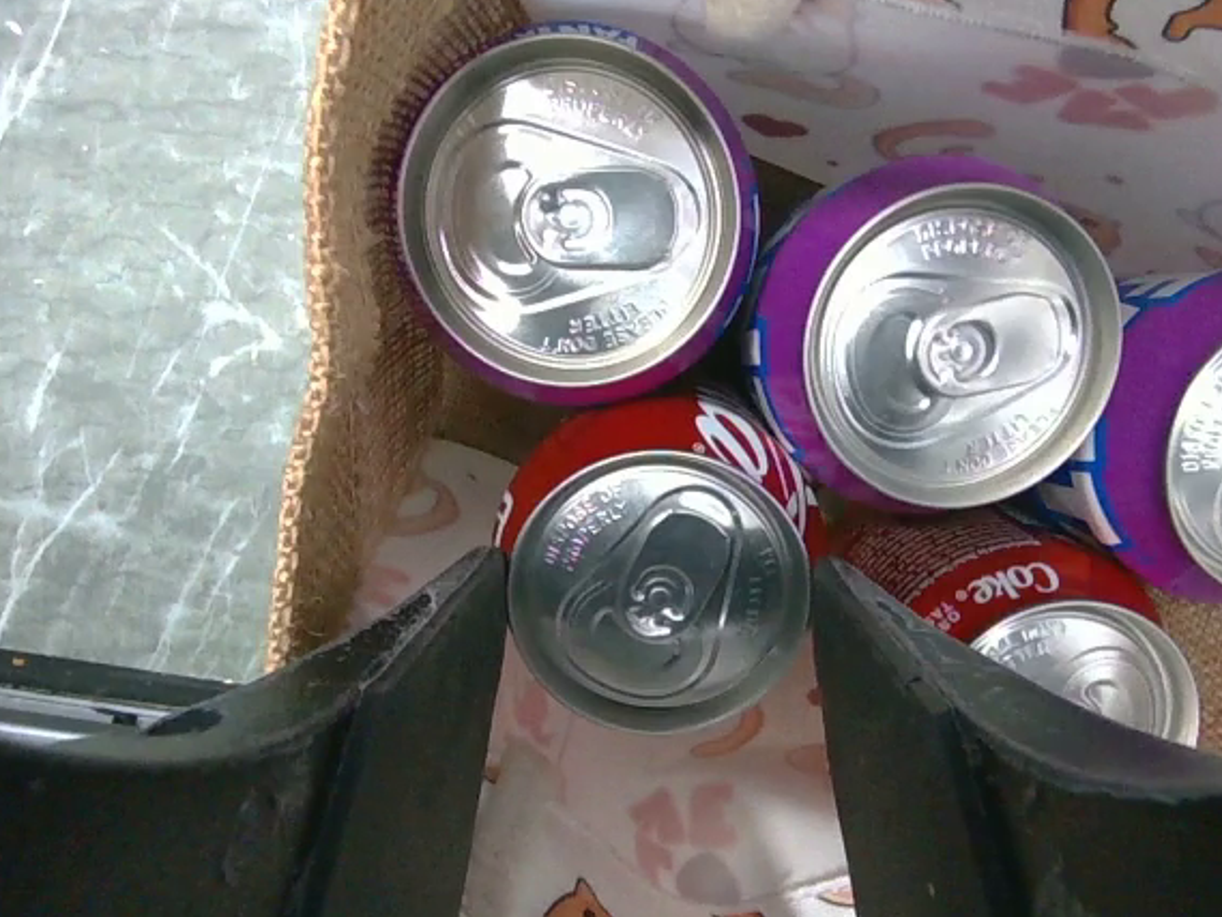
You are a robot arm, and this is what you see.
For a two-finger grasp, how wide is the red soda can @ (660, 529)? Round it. About 2 inches.
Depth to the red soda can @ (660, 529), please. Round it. Roughly 5 inches from the viewpoint.
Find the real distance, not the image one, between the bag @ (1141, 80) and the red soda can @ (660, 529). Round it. 4 inches
